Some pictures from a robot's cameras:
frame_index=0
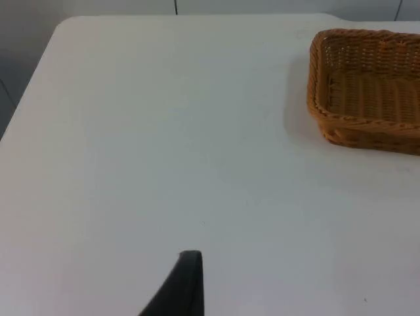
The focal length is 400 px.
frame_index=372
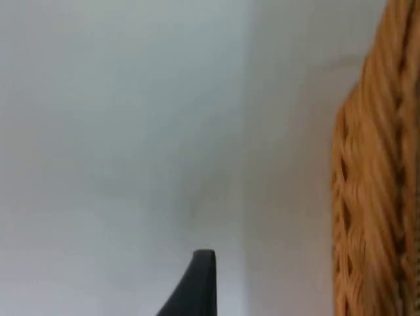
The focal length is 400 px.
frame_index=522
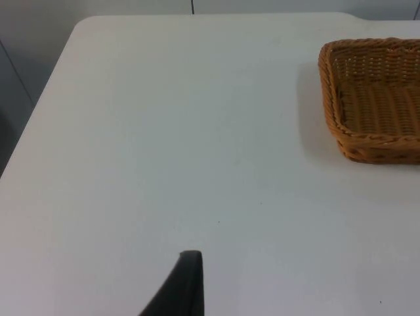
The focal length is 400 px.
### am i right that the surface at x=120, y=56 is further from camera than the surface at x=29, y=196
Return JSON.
{"result": true}

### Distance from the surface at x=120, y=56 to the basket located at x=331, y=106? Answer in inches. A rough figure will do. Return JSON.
{"result_in": 15}

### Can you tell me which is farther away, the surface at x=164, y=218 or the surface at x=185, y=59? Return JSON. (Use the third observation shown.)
{"result": "surface at x=185, y=59"}

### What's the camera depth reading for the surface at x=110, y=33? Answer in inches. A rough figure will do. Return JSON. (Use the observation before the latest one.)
{"result_in": 7}

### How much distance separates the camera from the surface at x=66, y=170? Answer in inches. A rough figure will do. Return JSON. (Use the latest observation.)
{"result_in": 21}

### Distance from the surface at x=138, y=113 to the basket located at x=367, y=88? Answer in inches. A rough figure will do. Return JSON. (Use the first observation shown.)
{"result_in": 13}

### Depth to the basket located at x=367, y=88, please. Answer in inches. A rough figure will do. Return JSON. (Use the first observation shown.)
{"result_in": 23}

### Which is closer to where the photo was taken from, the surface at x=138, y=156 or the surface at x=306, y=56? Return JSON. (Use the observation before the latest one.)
{"result": "surface at x=138, y=156"}

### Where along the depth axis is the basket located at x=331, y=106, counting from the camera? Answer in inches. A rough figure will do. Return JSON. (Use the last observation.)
{"result_in": 20}

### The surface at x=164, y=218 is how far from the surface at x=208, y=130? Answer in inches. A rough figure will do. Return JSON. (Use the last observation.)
{"result_in": 6}

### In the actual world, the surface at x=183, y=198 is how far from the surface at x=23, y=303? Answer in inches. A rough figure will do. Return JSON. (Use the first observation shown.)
{"result_in": 8}

